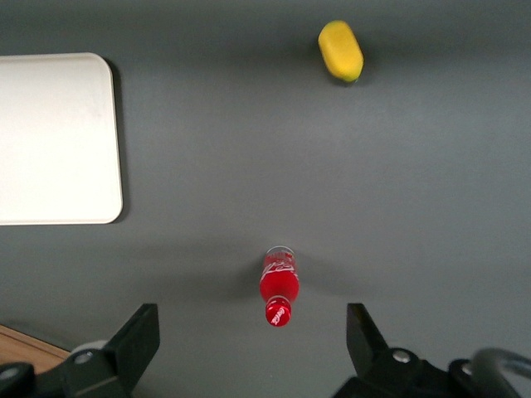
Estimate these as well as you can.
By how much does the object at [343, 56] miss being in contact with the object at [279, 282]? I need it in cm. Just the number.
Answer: 26
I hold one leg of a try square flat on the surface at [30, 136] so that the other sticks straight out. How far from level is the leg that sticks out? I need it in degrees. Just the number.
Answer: 90
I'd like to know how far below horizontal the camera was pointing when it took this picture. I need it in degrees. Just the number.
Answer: 82
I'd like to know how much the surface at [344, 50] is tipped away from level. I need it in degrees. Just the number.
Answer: 5
